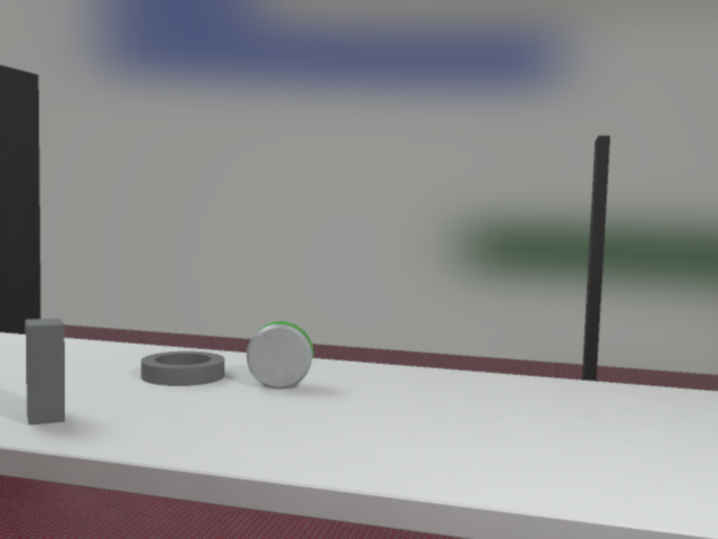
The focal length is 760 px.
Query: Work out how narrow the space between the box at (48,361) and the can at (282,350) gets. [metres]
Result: 0.228
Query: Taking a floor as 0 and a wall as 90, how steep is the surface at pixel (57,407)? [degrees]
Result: 90
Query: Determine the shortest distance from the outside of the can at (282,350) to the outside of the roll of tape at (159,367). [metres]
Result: 0.045
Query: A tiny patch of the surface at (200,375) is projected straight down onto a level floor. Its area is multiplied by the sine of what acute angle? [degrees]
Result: 0
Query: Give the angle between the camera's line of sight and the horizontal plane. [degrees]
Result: 5
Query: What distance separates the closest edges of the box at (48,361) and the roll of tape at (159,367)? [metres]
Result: 0.150
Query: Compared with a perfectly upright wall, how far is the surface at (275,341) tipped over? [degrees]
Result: 0
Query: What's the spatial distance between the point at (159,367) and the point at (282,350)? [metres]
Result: 0.162
